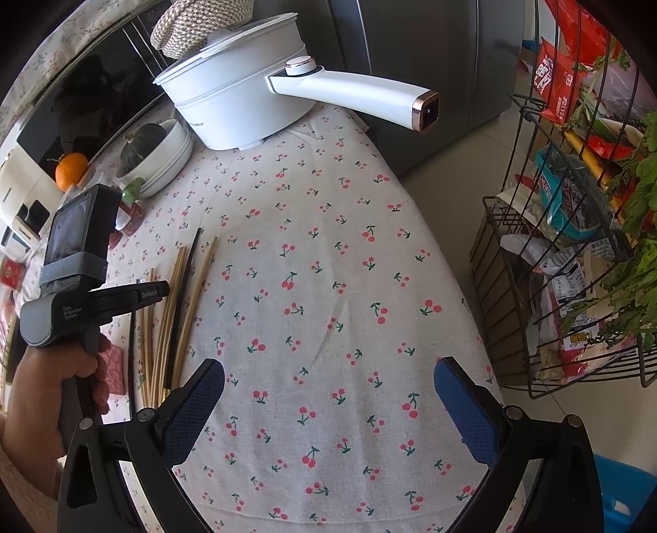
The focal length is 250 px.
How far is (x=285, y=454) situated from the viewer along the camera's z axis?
16.8 cm

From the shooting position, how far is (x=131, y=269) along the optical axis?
296mm

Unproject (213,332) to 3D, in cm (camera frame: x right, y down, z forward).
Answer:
(-11.4, 4.3, 22.7)

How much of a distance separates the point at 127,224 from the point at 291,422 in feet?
1.29

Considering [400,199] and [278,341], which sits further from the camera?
[400,199]

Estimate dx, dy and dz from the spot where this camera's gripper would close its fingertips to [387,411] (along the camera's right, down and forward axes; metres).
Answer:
(0.040, 0.053, 0.037)

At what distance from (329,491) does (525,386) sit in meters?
0.29

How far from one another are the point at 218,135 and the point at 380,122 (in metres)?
0.32

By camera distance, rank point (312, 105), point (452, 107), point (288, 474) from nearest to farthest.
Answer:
point (288, 474) → point (312, 105) → point (452, 107)

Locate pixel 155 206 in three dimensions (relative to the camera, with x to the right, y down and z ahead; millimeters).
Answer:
(-296, -139, 338)

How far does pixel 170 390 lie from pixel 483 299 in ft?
1.62

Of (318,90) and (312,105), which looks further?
(312,105)

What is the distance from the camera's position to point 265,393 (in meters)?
0.19

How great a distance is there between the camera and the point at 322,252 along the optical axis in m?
0.23

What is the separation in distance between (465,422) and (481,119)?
942 millimetres

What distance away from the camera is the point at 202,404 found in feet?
0.27

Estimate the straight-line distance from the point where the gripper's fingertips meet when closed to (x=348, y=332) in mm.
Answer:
71

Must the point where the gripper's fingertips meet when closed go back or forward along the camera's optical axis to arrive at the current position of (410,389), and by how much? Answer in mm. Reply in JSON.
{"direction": "forward", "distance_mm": 39}

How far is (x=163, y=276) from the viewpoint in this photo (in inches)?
10.79

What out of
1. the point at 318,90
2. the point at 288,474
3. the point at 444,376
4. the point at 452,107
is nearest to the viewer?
the point at 444,376

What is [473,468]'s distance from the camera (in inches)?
5.07

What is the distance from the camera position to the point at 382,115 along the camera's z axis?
0.18m

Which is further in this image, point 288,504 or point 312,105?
point 312,105

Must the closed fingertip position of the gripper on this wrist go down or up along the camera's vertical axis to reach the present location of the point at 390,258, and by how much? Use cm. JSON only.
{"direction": "up", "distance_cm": 6.2}

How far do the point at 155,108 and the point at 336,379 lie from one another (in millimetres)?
679

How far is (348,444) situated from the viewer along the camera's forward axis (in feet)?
0.53

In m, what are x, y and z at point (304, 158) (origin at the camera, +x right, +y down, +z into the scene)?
(-0.033, -0.166, 0.293)
